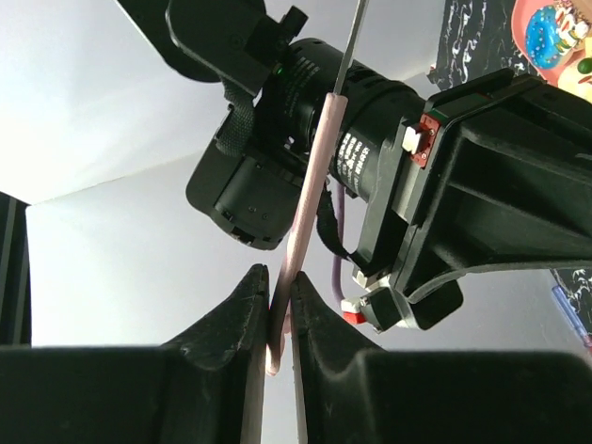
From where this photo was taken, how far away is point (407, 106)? About 0.190 metres
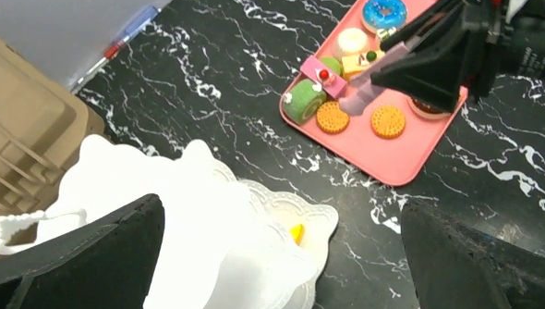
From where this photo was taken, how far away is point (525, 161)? About 0.518 metres
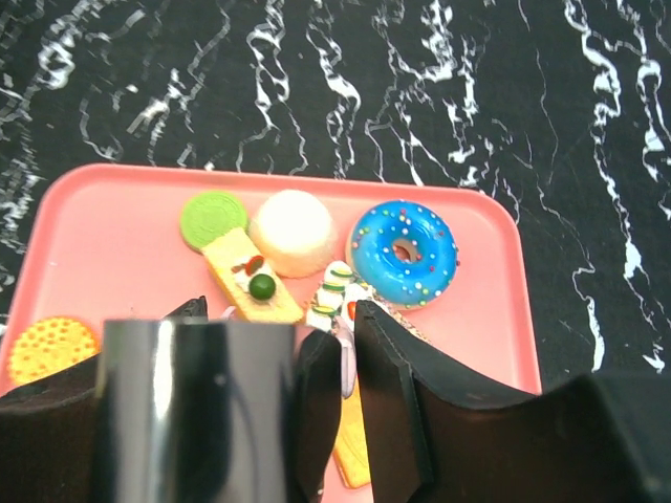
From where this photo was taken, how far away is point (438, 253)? About 0.277 metres
